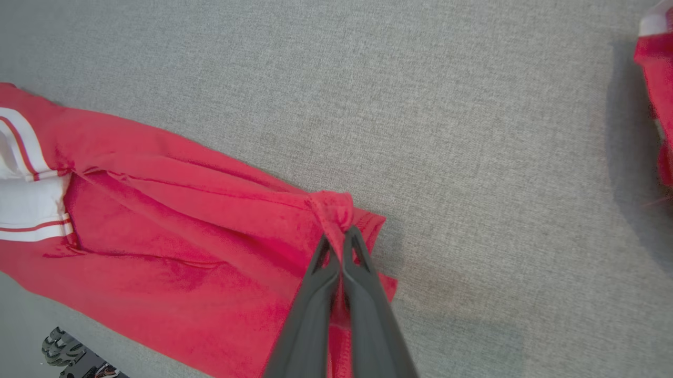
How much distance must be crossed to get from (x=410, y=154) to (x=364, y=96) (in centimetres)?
4.8

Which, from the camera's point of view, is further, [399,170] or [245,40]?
[245,40]

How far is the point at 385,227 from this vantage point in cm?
15.4

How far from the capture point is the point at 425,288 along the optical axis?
148mm

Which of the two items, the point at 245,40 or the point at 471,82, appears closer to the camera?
the point at 471,82

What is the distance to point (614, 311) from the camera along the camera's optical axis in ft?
0.418

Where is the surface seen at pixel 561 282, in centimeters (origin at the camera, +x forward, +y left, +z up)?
(13.4, -11.9, -3.8)

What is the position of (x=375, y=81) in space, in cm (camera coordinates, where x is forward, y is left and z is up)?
(16.6, -2.4, 8.3)

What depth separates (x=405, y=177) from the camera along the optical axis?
0.154 metres

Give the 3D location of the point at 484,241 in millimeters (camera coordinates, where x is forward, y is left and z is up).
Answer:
(143, -81, -17)

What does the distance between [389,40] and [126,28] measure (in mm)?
234

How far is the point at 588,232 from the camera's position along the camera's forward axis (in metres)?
0.132

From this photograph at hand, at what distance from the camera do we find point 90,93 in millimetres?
223

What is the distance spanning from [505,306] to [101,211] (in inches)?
11.20

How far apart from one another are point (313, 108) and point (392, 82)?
5.3 centimetres

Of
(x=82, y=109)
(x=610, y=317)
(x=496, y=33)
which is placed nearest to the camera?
(x=610, y=317)

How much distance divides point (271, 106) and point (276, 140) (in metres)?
0.026

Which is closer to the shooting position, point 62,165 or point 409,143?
point 409,143

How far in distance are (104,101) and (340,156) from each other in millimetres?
219

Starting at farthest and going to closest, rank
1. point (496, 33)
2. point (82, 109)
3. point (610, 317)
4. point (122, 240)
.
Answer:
point (82, 109)
point (122, 240)
point (496, 33)
point (610, 317)

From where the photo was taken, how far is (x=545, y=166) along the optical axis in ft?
0.457

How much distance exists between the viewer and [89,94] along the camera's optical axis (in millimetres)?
223

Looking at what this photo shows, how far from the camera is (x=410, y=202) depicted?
0.152 metres
